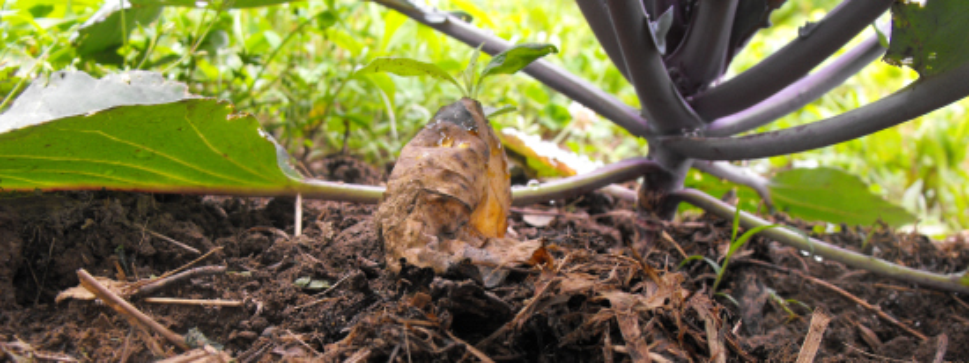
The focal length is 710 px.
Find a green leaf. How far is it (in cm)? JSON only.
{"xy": [832, 198], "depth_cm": 39.4}
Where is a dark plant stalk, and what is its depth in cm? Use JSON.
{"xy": [798, 92], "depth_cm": 37.2}
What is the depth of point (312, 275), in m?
0.268
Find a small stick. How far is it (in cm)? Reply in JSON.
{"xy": [844, 295], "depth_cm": 35.0}
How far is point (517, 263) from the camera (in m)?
0.229
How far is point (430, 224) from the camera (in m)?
0.236
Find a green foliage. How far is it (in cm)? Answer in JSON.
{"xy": [469, 73], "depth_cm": 26.5}
